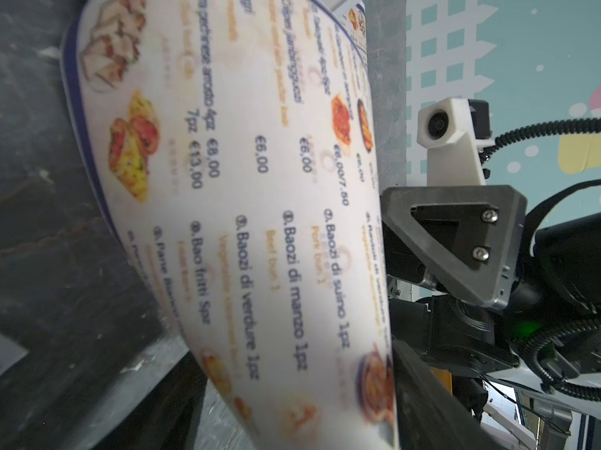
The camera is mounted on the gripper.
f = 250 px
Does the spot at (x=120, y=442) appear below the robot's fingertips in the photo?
yes
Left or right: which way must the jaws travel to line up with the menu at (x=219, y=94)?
left
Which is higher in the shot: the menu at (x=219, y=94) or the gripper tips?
the menu at (x=219, y=94)
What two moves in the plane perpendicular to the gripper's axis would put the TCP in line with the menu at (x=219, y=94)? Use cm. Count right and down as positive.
(-1.8, -8.6)
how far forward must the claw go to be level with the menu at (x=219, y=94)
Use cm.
0.5
